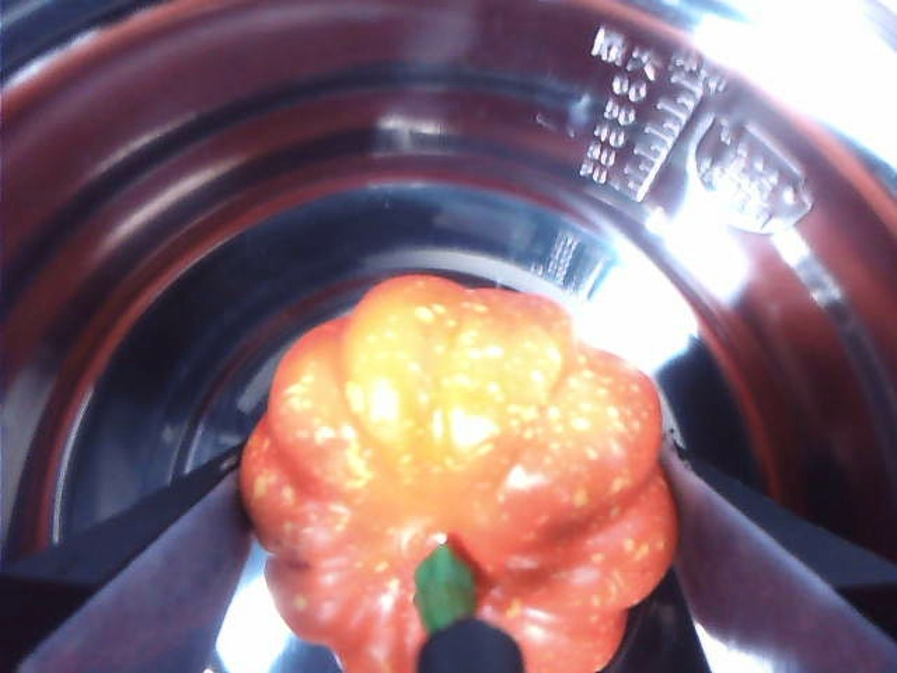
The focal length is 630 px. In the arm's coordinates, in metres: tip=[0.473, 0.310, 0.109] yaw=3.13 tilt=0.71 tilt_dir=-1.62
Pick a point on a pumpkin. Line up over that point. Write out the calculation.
Pumpkin: pixel (457, 476)
Spot straight below the gripper: (459, 456)
Error right in the image ≈ -0.002 m
Error up in the image ≈ -0.009 m
Image right, in the arm's axes = (cos(yaw), sin(yaw)) = (cos(3.13), sin(3.13)) = (-1.000, 0.012)
Image up, in the arm's axes = (-sin(yaw), cos(yaw)) = (-0.012, -1.000)
Move = error right · image right + error up · image up = -0.002 · (-1.000, 0.012) + (-0.009) · (-0.012, -1.000) = (0.002, 0.009) m
Goal = tip + move = (0.473, 0.310) + (0.002, 0.009) = (0.475, 0.319) m
Distance to move = √(0.002² + 0.009²) = 0.009 m
Lined up already (within 0.02 m)? 0.009 < 0.02, so yes
